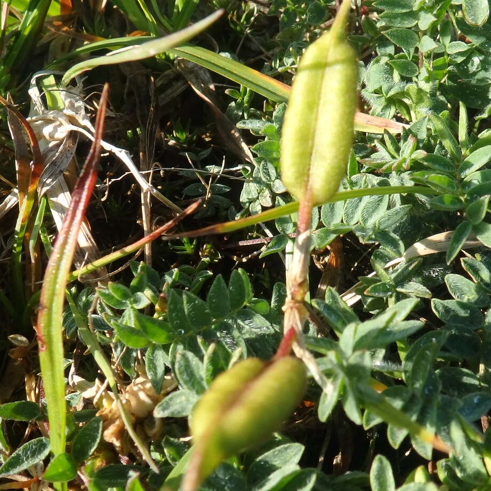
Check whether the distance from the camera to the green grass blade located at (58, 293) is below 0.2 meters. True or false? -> True.
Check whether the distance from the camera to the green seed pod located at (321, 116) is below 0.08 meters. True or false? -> False.
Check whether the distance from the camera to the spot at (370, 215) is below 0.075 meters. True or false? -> False.
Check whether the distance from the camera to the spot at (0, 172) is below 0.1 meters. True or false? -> False.
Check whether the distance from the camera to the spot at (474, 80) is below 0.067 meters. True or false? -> False.
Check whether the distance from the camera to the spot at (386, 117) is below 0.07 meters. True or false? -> False.
